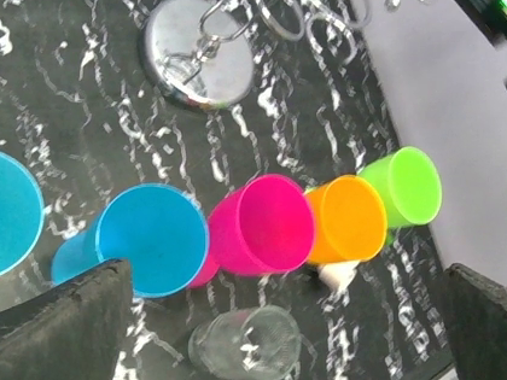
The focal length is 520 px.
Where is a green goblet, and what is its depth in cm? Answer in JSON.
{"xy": [402, 185], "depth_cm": 55.7}
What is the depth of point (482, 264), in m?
0.810
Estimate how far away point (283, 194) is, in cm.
47.6
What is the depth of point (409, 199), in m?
0.560
